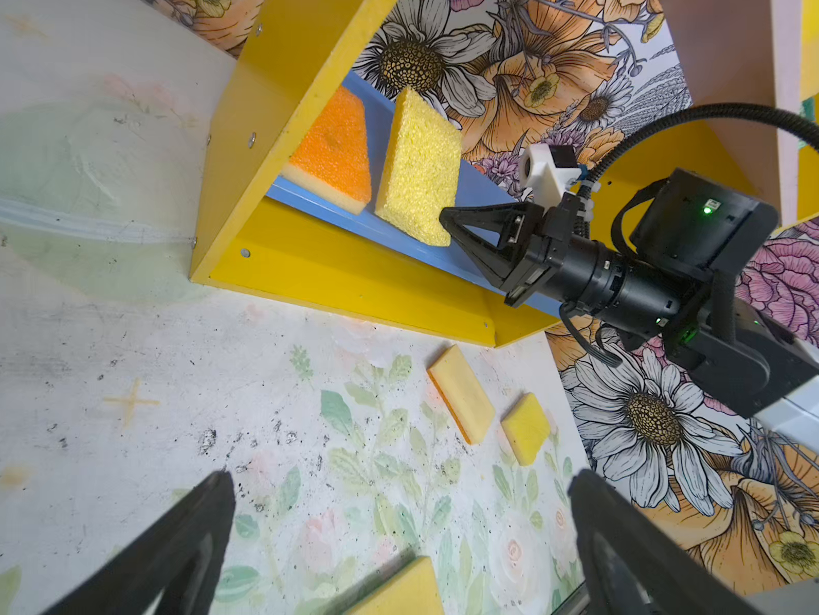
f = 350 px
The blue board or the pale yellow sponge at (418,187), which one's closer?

the blue board

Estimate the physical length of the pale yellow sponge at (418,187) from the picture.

122mm

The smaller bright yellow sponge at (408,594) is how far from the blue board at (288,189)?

342mm

